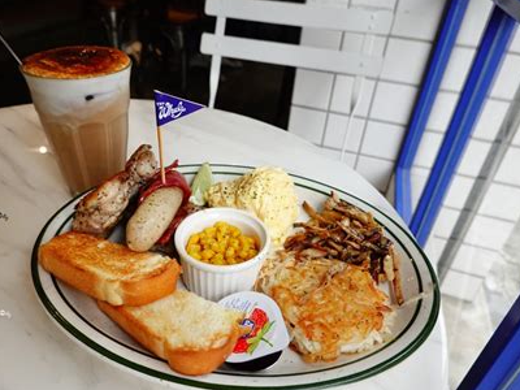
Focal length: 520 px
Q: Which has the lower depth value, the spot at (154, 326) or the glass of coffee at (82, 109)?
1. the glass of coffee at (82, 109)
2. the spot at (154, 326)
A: 2
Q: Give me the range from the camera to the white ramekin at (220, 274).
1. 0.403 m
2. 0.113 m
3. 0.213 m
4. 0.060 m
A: 1
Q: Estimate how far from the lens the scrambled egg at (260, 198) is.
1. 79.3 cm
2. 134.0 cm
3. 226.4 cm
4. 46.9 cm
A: 4
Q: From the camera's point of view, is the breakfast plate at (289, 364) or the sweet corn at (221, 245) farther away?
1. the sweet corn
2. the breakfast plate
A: 1
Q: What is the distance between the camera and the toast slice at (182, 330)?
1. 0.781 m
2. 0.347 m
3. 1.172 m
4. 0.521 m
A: 2
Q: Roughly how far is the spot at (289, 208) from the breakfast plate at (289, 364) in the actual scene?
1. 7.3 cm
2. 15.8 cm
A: 2
